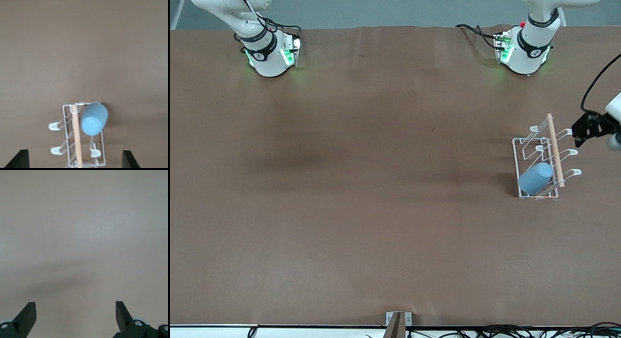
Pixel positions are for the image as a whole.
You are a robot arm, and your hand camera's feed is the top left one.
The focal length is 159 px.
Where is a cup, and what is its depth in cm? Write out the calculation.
Pixel: (94, 118)
Edge pixels: (82, 113), (105, 124)
Size in pixels = sqrt((105 - 82)^2 + (124 - 113)^2) = 25 px
Actual size ≈ 6.9 cm
Distance = focal length * actual size / size in pixels = 159 * 6.9 / 25 = 43.9 cm
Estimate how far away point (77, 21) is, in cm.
55.1
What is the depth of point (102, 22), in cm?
54.4
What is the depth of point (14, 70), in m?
0.58
